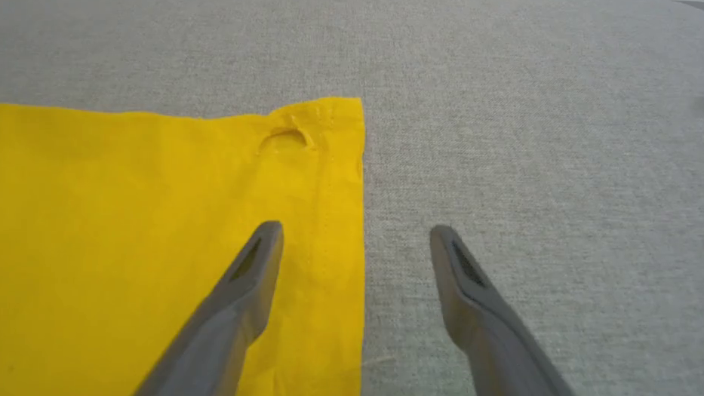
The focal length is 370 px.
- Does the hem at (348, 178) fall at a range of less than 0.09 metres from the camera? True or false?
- false
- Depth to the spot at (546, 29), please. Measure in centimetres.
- 23.3 centimetres
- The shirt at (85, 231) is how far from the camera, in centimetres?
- 12.1 centimetres
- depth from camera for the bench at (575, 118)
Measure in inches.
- 6.8 inches
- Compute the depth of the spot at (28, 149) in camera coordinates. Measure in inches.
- 5.4 inches
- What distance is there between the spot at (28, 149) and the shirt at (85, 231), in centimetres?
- 5.0 centimetres
